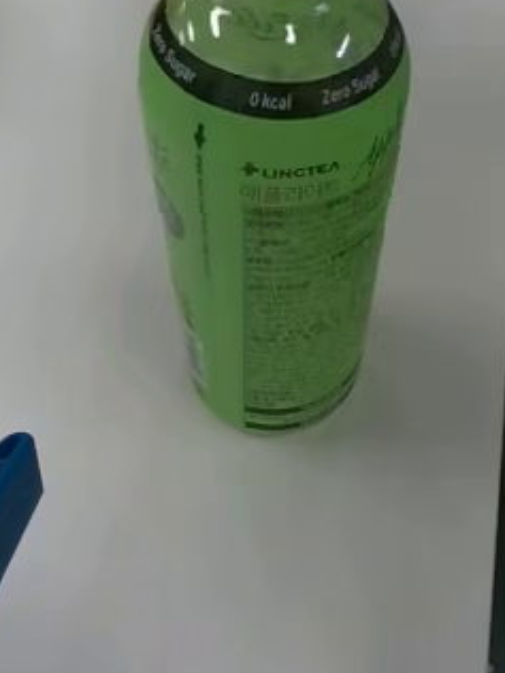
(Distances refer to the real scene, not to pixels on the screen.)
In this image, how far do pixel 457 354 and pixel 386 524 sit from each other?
0.07 m

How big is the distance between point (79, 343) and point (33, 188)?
81mm

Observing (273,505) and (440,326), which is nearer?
(273,505)

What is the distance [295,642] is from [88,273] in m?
0.16

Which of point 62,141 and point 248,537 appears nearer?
point 248,537

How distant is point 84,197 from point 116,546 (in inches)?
5.85

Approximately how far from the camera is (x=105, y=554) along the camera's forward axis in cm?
29.1

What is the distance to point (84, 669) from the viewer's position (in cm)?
27.5

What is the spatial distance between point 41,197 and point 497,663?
1.996ft

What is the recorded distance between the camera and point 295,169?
176mm

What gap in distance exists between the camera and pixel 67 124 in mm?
384

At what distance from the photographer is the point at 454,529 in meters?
0.29

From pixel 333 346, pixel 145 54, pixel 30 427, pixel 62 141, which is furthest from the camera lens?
pixel 62 141

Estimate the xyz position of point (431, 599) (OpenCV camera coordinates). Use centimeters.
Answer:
(5.9, 8.5, 28.1)

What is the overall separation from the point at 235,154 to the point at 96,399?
0.538ft

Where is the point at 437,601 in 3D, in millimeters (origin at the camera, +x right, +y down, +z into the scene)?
(61, 85, 280)

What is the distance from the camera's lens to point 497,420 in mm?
310

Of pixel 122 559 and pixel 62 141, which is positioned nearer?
pixel 122 559

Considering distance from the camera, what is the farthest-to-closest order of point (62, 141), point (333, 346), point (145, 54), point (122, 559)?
1. point (62, 141)
2. point (122, 559)
3. point (333, 346)
4. point (145, 54)

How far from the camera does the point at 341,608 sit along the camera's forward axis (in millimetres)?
281

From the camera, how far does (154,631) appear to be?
0.917ft

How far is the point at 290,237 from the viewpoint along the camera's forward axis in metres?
0.20

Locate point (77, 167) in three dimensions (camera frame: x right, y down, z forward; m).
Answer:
(-0.076, -0.075, 0.371)
